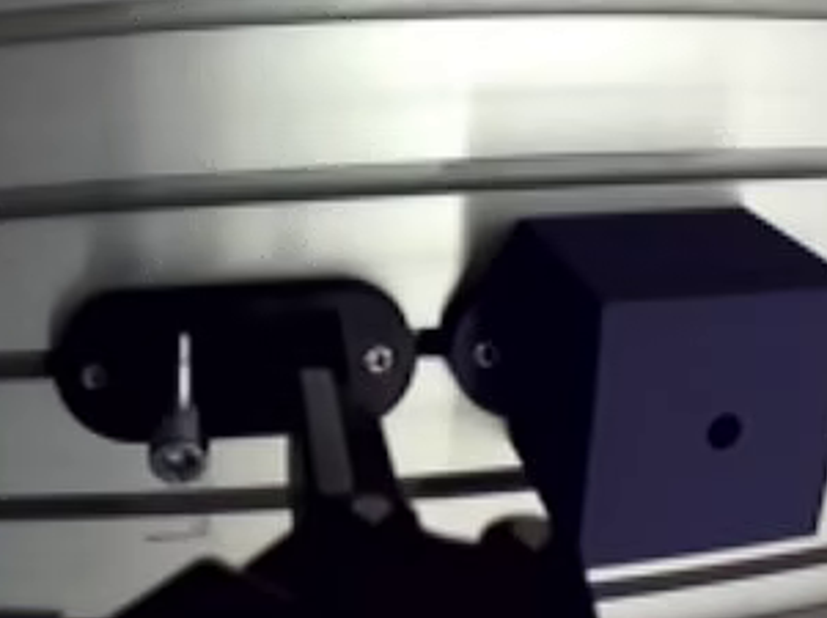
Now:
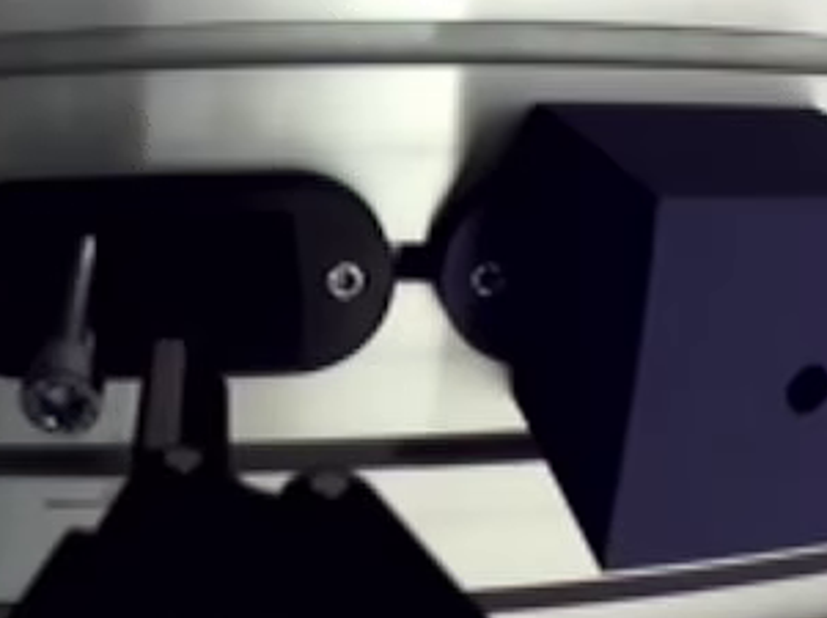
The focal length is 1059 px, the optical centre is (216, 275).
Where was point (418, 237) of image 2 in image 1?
[434, 323]
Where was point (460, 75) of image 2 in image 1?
[462, 200]
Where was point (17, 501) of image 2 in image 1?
[124, 536]
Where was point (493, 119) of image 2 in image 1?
[488, 232]
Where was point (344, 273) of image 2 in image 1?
[378, 354]
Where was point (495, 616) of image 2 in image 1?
hidden
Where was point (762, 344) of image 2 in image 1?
[686, 402]
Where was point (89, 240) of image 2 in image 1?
[185, 336]
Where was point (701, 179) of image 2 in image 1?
[638, 286]
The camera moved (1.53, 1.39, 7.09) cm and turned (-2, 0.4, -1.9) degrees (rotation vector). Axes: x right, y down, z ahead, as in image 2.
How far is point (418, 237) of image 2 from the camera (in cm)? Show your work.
Match in image 1: (434, 323)
Lens distortion: small
Without the rotation = (434, 323) rotated by (2, -0.4, 1.9) degrees = (425, 293)
Shift in y = 293 − 237 = 56 px
Pixels from centre = 293 − 275 = 18 px
Depth = (focal length × move down − pixels from centre × move ahead) / shift = (1059 × 1.39 − 18 × 7.09) / 56 = (1472.01 − 127.62) / 56 = 1344.39 / 56 = 24.0 cm
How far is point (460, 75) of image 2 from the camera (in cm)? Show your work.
Match in image 1: (462, 200)
Lens distortion: small
Without the rotation = (462, 200) rotated by (2, -0.4, 1.9) degrees = (458, 171)
Shift in y = 171 − 75 = 96 px
Pixels from centre = 171 − 275 = -104 px
Depth = (focal length × move down − pixels from centre × move ahead) / shift = (1059 × 1.39 − (-104) × 7.09) / 96 = (1472.01 − (-737.36)) / 96 = 2209.37 / 96 = 23.0 cm
